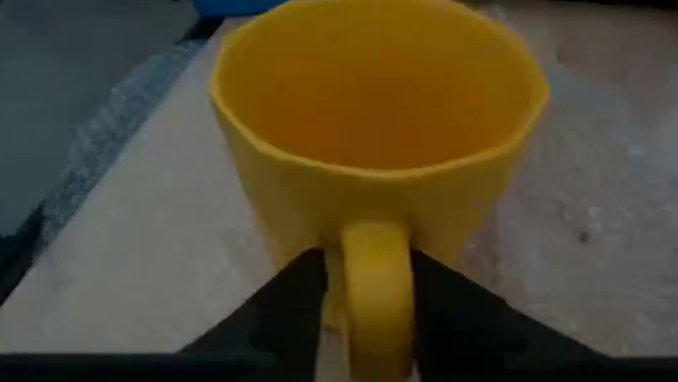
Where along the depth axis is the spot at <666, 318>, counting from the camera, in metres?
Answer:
0.176 m or so.
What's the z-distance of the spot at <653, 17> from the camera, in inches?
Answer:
13.5 in from the camera.
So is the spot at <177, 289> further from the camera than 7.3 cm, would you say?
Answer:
yes
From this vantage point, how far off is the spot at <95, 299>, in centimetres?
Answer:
17.4 cm from the camera.
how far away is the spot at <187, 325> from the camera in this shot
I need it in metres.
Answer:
Roughly 0.167 m.
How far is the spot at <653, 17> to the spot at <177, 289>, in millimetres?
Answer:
Best guess: 400 mm.
